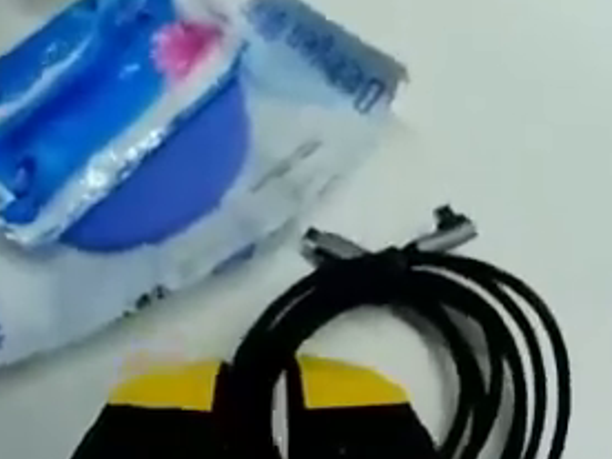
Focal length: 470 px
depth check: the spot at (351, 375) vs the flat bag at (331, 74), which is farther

The flat bag at (331, 74)

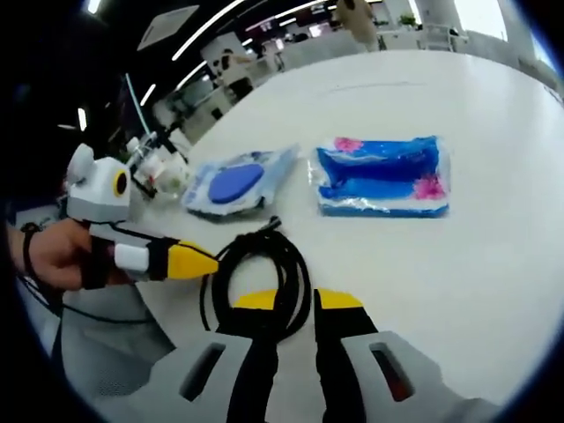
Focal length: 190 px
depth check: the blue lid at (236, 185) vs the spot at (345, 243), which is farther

The blue lid at (236, 185)

